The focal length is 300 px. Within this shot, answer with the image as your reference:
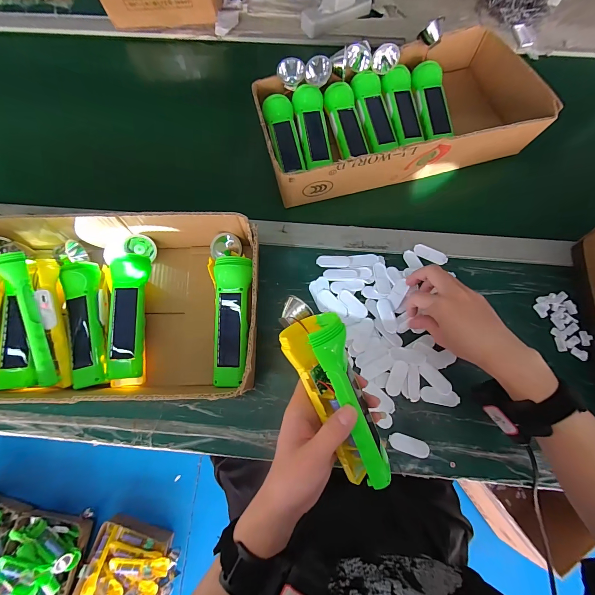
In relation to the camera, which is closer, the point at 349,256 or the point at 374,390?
the point at 374,390

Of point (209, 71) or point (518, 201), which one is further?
point (518, 201)

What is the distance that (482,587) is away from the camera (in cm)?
31.8

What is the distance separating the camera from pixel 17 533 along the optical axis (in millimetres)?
916

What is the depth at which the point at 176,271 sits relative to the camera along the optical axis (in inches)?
17.66

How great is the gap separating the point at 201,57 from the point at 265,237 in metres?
0.510

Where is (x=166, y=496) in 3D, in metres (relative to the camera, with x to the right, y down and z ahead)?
(-0.471, 0.714, 1.068)

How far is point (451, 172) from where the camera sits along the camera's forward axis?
20.06 inches

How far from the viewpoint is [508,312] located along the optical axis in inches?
17.02

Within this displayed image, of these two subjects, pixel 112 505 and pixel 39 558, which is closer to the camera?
pixel 39 558

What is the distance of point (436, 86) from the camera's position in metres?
0.495

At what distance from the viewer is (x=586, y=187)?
91.2 cm

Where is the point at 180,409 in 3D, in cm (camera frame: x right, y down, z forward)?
(-15.8, 15.2, 40.3)

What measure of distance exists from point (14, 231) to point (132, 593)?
1.054 m

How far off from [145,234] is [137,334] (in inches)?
5.65

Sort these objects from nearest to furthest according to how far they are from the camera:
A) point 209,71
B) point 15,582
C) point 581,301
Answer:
1. point 581,301
2. point 209,71
3. point 15,582

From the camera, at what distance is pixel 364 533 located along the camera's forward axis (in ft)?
1.216

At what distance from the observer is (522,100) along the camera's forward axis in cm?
47.2

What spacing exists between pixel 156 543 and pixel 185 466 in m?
0.221

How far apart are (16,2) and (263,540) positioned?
1.095 metres

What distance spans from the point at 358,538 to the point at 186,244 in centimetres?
45.4

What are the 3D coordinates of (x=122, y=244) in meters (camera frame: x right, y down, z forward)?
(-0.248, -0.076, 0.421)

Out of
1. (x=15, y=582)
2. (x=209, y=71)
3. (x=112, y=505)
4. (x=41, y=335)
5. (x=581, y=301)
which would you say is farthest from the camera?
(x=112, y=505)
